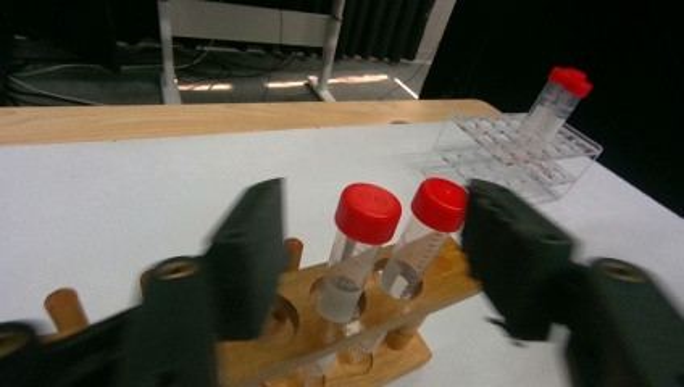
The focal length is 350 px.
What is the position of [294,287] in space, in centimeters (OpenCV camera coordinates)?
(-1.9, 3.6, 13.7)

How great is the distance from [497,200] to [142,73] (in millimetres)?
1942

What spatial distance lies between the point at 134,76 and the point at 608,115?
1856 mm

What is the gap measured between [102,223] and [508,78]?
1400mm

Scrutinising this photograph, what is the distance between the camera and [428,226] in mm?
128

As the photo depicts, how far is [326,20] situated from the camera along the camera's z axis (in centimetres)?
165.4

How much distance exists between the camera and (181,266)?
0.07m

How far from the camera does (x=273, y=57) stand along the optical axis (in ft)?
6.98

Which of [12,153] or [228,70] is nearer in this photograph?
[12,153]

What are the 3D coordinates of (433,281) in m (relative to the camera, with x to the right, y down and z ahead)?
(0.041, 0.039, 0.157)

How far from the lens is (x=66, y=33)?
138.0 cm

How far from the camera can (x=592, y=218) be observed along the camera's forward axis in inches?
15.48

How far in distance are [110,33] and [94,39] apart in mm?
106

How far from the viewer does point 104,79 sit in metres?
1.54

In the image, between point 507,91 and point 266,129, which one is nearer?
point 266,129

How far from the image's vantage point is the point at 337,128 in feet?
1.35

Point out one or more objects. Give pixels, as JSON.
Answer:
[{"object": "clear plastic rack", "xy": [517, 152]}, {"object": "wooden rack", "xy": [265, 342]}]

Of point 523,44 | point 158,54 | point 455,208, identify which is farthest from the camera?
point 158,54
